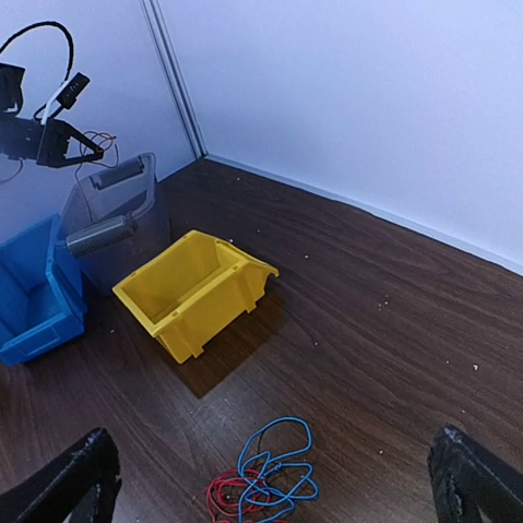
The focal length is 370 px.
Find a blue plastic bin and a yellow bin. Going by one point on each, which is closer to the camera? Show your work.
Blue plastic bin: pixel (32, 309), depth ≈ 58.2 cm
Yellow bin: pixel (190, 312), depth ≈ 40.3 cm
Compare the depths: 40.3 < 58.2
Closer to the camera: yellow bin
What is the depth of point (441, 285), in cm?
43.4
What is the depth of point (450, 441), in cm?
8.4
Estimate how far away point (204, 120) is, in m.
0.88
